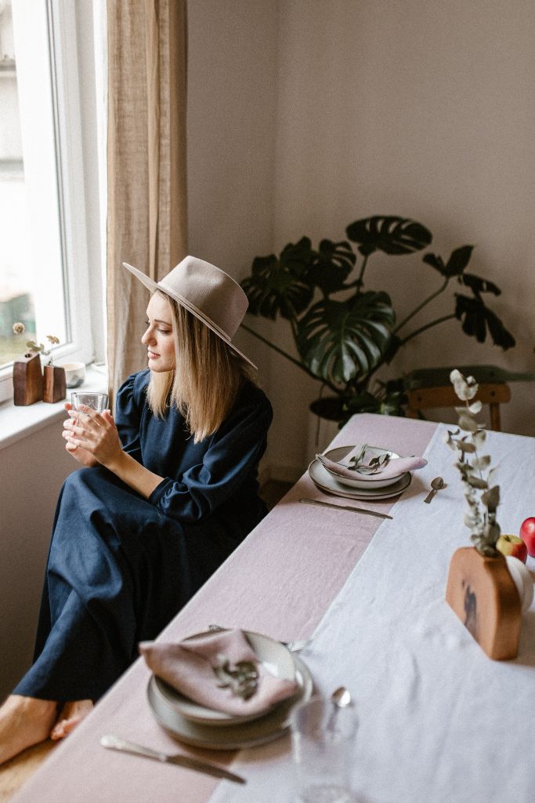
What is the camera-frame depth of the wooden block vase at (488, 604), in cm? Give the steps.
Edge pixels: (462, 547), (510, 660)
Physical span across the view ≈ 17.3 cm
Apparent span = √((510 - 462)² + (660 - 547)²) = 123 px
Focal length ≈ 750 px
Distance = focal length × physical span / apparent span = 750 × 17.3 / 123 = 105.5 cm
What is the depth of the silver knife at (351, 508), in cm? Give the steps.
Edge pixels: (300, 499), (392, 518)
Physical span across the view ≈ 18.8 cm
Apparent span = √((392 - 300)² + (518 - 499)²) = 94 px
Distance = focal length × physical span / apparent span = 750 × 18.8 / 94 = 150.0 cm
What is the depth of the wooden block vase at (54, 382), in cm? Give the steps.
Edge pixels: (55, 365), (54, 403)
Physical span across the view ≈ 10.5 cm
Apparent span = √((55 - 54)² + (403 - 365)²) = 38 px
Distance = focal length × physical span / apparent span = 750 × 10.5 / 38 = 207.2 cm
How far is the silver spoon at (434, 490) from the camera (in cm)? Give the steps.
Edge pixels: (443, 480), (424, 501)
Physical span across the view ≈ 5.9 cm
Apparent span = √((443 - 424)² + (501 - 480)²) = 28 px
Distance = focal length × physical span / apparent span = 750 × 5.9 / 28 = 158.0 cm
